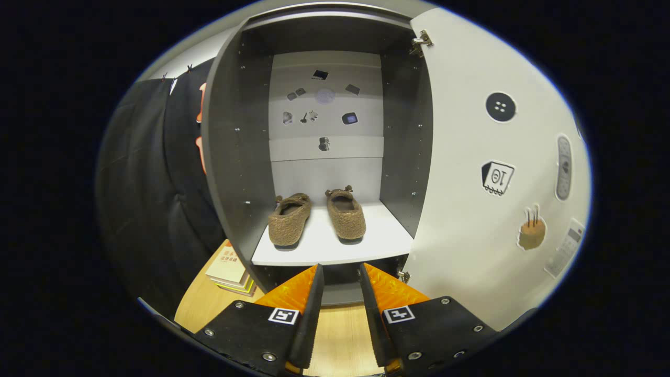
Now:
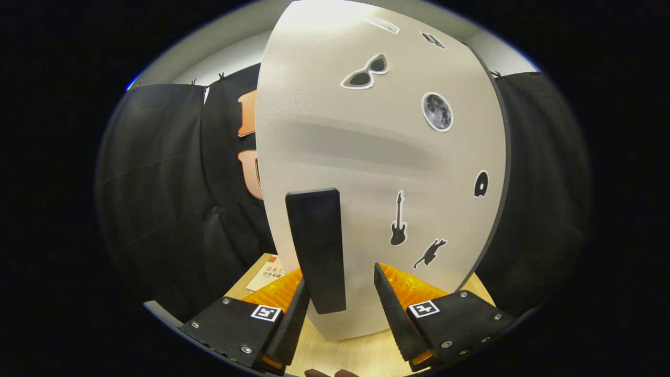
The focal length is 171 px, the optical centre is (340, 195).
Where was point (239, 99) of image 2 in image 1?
[201, 88]
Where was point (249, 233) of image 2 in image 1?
[210, 219]
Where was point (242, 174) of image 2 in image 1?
[200, 159]
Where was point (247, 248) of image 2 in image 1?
[209, 235]
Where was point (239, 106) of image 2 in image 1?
[200, 93]
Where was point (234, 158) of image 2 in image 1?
[192, 145]
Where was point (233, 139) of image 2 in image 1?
[193, 125]
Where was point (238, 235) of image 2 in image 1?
[200, 224]
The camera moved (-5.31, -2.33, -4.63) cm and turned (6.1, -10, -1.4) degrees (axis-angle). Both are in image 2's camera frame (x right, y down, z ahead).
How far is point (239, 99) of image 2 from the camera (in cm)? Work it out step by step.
Same point in image 1: (201, 88)
Lens distortion: too large to triangulate
Depth by eye ~ 67.4 cm
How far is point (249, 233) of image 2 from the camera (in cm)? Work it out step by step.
Same point in image 1: (210, 219)
Lens distortion: too large to triangulate
Depth by eye ~ 87.0 cm
